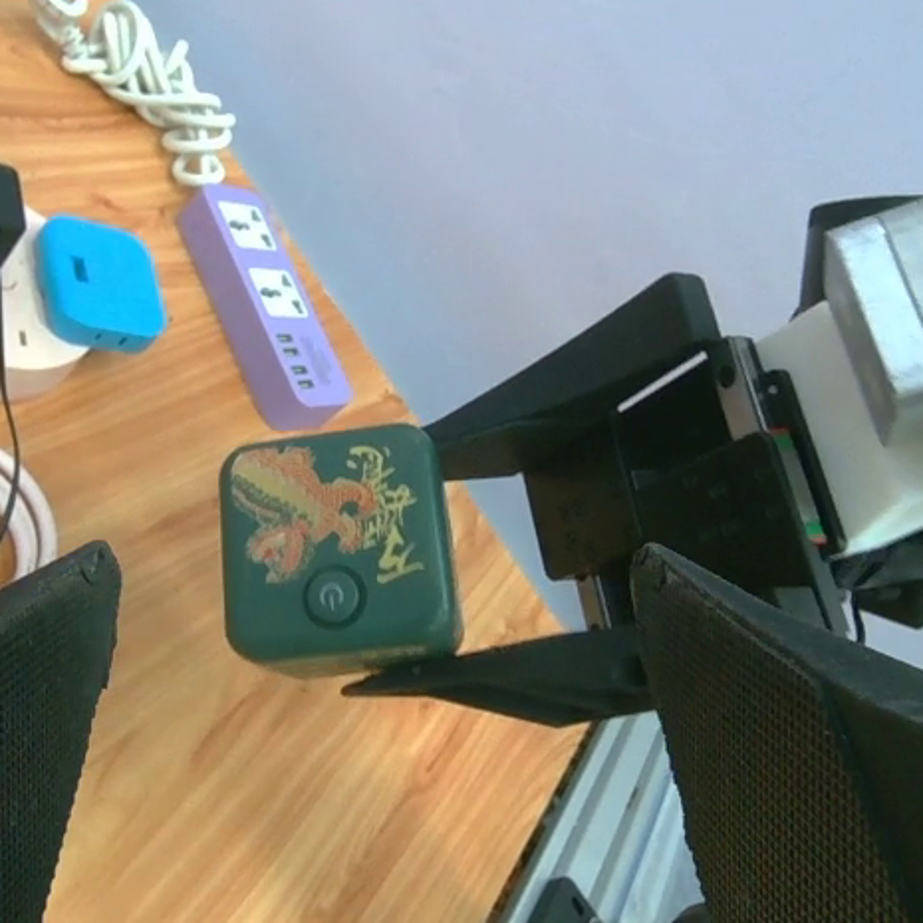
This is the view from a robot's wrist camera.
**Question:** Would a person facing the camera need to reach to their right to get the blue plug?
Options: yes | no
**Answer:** yes

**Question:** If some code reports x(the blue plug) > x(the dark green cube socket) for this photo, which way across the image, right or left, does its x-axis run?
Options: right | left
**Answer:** left

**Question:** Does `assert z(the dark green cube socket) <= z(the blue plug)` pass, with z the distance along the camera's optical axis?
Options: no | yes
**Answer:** yes

